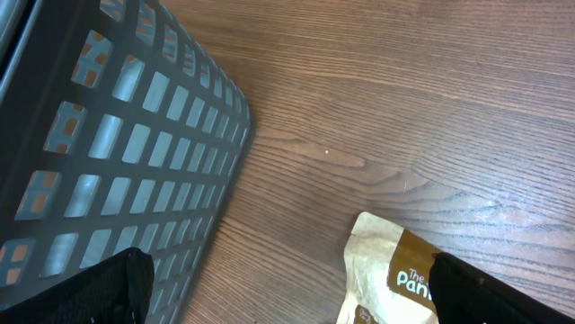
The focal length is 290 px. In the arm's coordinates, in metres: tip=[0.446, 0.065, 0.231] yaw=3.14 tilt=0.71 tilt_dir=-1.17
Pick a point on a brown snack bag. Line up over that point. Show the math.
Brown snack bag: at (388, 256)
Going straight down, the gripper lands at: (354, 233)
Gap right in the image ~ 0.032 m
Gap up in the image ~ -0.018 m
Image right, in the arm's axes = (cos(yaw), sin(yaw)) = (cos(3.14), sin(3.14)) = (-1.000, 0.002)
Image up, in the arm's axes = (-sin(yaw), cos(yaw)) = (-0.002, -1.000)
Move = gap right * image right + gap up * image up = 0.032 * (-1.000, 0.002) + (-0.018) * (-0.002, -1.000) = (-0.032, 0.018) m
Target = tip + move = (0.446, 0.065) + (-0.032, 0.018) = (0.414, 0.083) m
Length of the move = sqrt((-0.032)**2 + 0.018**2) = 0.037 m
Already lined up (within 0.02 m)? 0.037 >= 0.02, so no
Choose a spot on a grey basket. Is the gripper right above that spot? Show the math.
Grey basket: at (127, 127)
Going straight down, the gripper lands at: (354, 233)
Gap right in the image ~ -0.116 m
Gap up in the image ~ 0.069 m
Image right, in the arm's axes = (cos(yaw), sin(yaw)) = (cos(3.14), sin(3.14)) = (-1.000, 0.002)
Image up, in the arm's axes = (-sin(yaw), cos(yaw)) = (-0.002, -1.000)
Move = gap right * image right + gap up * image up = -0.116 * (-1.000, 0.002) + 0.069 * (-0.002, -1.000) = (0.116, -0.069) m
Target = tip + move = (0.446, 0.065) + (0.116, -0.069) = (0.562, -0.004) m
Length of the move = sqrt(0.116**2 + (-0.069)**2) = 0.135 m
Lined up (within 0.02 m)? 0.135 >= 0.02, so no
